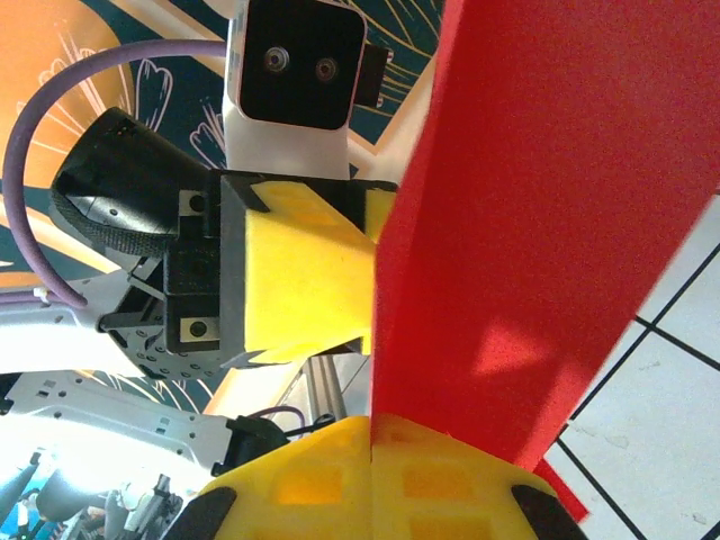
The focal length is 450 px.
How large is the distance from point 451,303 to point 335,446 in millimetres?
38

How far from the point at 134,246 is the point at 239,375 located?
62.0 cm

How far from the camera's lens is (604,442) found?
0.930 feet

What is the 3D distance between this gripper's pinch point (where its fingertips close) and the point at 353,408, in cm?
50.9

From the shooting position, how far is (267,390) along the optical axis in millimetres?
815

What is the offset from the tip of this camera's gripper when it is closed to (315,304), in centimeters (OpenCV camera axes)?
(-1.2, -2.8, 0.8)

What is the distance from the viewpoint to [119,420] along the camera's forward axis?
0.400 meters

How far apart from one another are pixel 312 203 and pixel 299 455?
73 millimetres

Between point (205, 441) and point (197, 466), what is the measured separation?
24 millimetres

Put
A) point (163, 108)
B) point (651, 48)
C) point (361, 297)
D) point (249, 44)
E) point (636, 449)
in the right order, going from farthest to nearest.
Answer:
point (163, 108) → point (636, 449) → point (249, 44) → point (361, 297) → point (651, 48)

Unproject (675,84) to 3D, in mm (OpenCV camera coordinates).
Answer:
(53, -32, 74)

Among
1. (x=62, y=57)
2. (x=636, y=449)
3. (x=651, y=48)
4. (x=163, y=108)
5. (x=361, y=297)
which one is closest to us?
(x=651, y=48)

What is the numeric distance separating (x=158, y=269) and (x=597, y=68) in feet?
0.708

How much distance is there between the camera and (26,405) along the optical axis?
14.44 inches

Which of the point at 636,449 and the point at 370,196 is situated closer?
the point at 370,196

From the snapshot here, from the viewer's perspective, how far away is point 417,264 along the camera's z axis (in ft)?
0.306

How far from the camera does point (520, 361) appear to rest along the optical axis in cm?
9.7

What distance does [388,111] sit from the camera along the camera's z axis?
680 mm

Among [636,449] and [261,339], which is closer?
[261,339]

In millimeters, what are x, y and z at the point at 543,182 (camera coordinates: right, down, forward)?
(35, -17, 83)

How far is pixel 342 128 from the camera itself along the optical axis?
0.169 meters

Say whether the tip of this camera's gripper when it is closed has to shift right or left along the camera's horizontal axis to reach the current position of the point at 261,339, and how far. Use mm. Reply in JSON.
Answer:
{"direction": "left", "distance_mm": 25}

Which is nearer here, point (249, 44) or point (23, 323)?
point (249, 44)

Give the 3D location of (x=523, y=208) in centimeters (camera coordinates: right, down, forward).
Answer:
(3.2, -1.3, 8.5)

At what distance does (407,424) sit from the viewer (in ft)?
0.272

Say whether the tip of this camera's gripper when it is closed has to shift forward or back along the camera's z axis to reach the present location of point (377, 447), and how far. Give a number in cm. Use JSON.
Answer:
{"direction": "back", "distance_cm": 1.9}

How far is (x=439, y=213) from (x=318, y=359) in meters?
0.689
